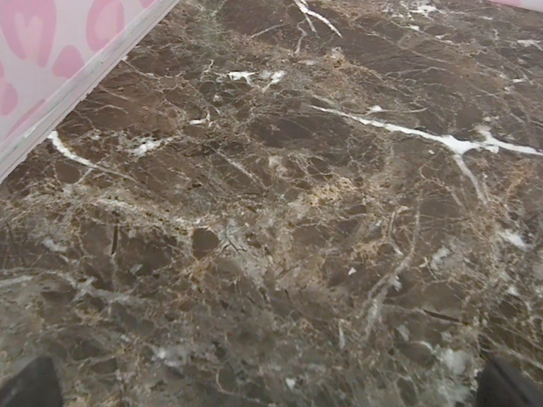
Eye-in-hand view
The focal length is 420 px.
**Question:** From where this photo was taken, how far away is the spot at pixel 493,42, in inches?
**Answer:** 13.9 inches

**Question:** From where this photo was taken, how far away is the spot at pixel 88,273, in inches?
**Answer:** 8.9 inches

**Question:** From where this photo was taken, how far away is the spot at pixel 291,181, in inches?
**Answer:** 10.4 inches

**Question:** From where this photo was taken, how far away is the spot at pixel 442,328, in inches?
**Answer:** 8.6 inches

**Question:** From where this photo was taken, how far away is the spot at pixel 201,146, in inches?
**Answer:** 10.9 inches

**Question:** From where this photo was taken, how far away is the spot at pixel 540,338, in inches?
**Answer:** 8.6 inches

